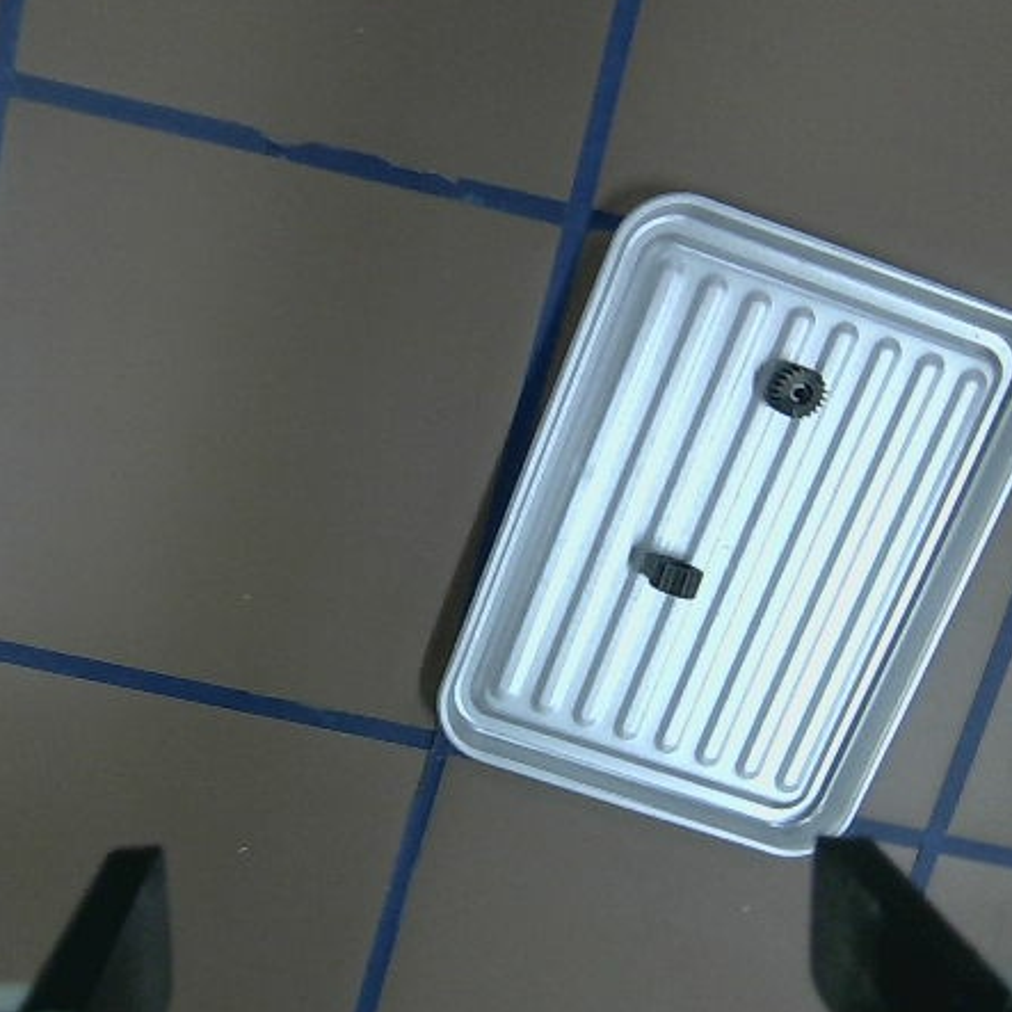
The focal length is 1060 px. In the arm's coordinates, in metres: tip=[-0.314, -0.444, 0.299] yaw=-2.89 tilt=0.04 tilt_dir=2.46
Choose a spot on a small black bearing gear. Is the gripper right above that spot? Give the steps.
Small black bearing gear: pixel (798, 387)
Where the gripper would land: (417, 518)
Gap right in the image ≈ 0.160 m
Gap up in the image ≈ 0.053 m
Image right, in the arm's axes = (cos(yaw), sin(yaw)) = (cos(-2.89), sin(-2.89)) = (-0.969, -0.249)
Image up, in the arm's axes = (-sin(yaw), cos(yaw)) = (0.249, -0.969)
Move = gap right × image right + gap up × image up = 0.160 × (-0.969, -0.249) + 0.053 × (0.249, -0.969) = (-0.142, -0.091) m
Target = tip + move = (-0.314, -0.444) + (-0.142, -0.091) = (-0.456, -0.535) m
Distance to move = √((-0.142)² + (-0.091)²) = 0.169 m
Lined up (within 0.02 m)? 0.169 ≥ 0.02, so no
